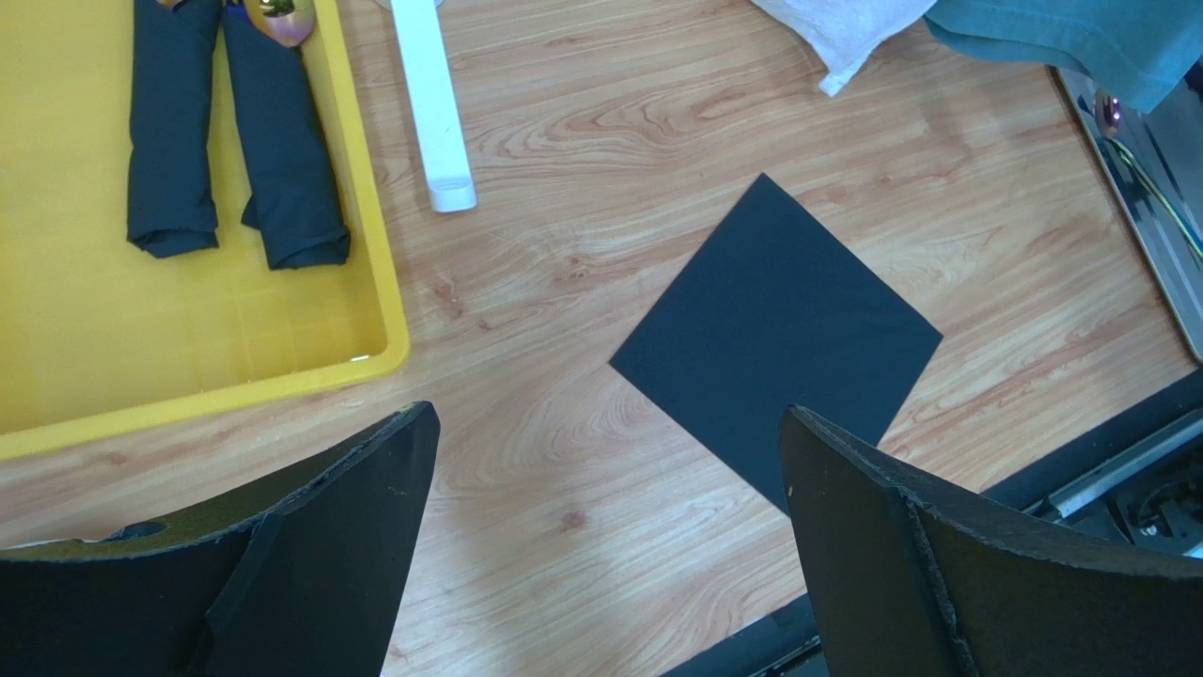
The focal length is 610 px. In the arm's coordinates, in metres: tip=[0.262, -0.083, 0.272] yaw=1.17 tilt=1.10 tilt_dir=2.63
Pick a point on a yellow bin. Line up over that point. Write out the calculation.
Yellow bin: at (148, 341)
Where the gripper would land: (525, 455)
Gap right in the image ≈ -0.229 m
Gap up in the image ≈ 0.063 m
Image right, in the arm's axes = (cos(yaw), sin(yaw)) = (cos(1.17), sin(1.17)) = (0.390, 0.921)
Image up, in the arm's axes = (-sin(yaw), cos(yaw)) = (-0.921, 0.390)
Move = gap right × image right + gap up × image up = -0.229 × (0.390, 0.921) + 0.063 × (-0.921, 0.390) = (-0.147, -0.186) m
New position = tip + move = (0.262, -0.083) + (-0.147, -0.186) = (0.115, -0.269) m
Length of the move = √((-0.147)² + (-0.186)²) = 0.237 m
Lined up already (within 0.02 m)? 0.237 ≥ 0.02, so no
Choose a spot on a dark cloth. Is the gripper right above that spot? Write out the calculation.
Dark cloth: at (169, 210)
Where the gripper would land: (525, 455)
Gap right in the image ≈ -0.212 m
Gap up in the image ≈ 0.134 m
Image right, in the arm's axes = (cos(yaw), sin(yaw)) = (cos(1.17), sin(1.17)) = (0.390, 0.921)
Image up, in the arm's axes = (-sin(yaw), cos(yaw)) = (-0.921, 0.390)
Move = gap right × image right + gap up × image up = -0.212 × (0.390, 0.921) + 0.134 × (-0.921, 0.390) = (-0.206, -0.143) m
New position = tip + move = (0.262, -0.083) + (-0.206, -0.143) = (0.056, -0.226) m
Length of the move = √((-0.206)² + (-0.143)²) = 0.251 m
Lined up (within 0.02 m)? 0.251 ≥ 0.02, so no
